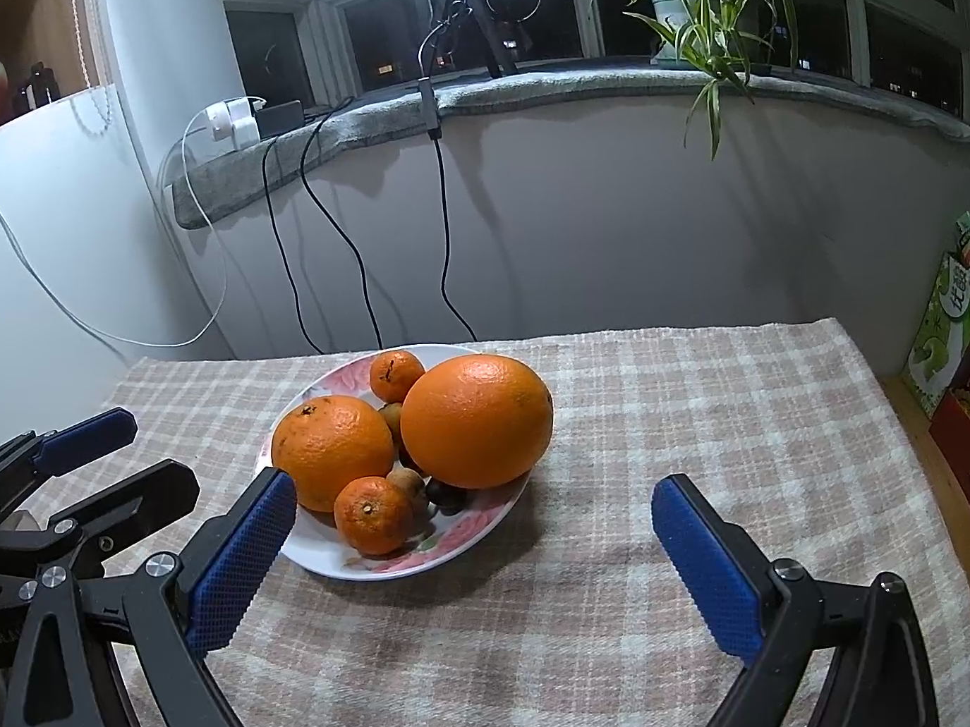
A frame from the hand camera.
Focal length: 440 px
Operator: Keeping the orange near (477,419) where it is, which way must the white floral plate near (317,547) be moved to reach it, right or left?
Robot: right
Operator: The white floral plate near (317,547) won't move. To reach it, does the orange near (477,419) go up or down in the image?
Robot: down
Operator: For grasp planning: is the width of the orange near (477,419) more than 3.6 centimetres? (Y/N)
Robot: Y
